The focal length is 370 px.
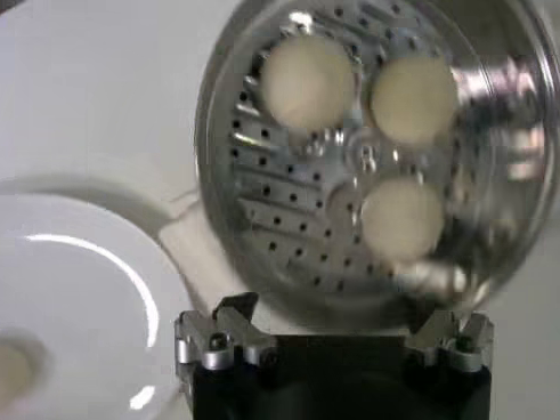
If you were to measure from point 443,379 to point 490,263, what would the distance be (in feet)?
0.686

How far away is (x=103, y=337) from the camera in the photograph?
1.527ft

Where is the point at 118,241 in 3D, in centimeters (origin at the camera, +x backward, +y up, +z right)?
(-43.9, -3.6, -18.2)

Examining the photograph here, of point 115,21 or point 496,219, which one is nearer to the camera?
point 496,219

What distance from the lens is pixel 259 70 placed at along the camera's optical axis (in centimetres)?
30.6

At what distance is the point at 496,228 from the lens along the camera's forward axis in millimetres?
317

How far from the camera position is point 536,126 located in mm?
298

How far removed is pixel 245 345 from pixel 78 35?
0.405 metres

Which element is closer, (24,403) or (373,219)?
(373,219)

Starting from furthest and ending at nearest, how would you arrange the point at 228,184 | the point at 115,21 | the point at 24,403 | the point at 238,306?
1. the point at 24,403
2. the point at 115,21
3. the point at 228,184
4. the point at 238,306

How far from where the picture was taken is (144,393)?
1.580ft

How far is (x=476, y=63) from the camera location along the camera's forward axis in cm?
32.8

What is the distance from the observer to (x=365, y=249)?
355mm

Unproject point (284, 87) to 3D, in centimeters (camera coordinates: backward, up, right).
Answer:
(-28.2, 9.2, 0.4)

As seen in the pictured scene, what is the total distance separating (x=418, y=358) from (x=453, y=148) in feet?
0.847

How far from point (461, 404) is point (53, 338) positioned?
47.5 cm

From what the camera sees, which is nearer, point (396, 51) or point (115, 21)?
point (396, 51)

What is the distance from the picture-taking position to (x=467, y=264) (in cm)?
32.2

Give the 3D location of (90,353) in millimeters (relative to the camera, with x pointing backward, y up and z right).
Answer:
(-467, -173, -227)

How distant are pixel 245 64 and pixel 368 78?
10.7cm

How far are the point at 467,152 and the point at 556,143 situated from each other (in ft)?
0.249

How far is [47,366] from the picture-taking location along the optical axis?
18.17 inches

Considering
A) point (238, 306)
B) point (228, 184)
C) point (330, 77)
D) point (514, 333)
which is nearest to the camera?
point (238, 306)
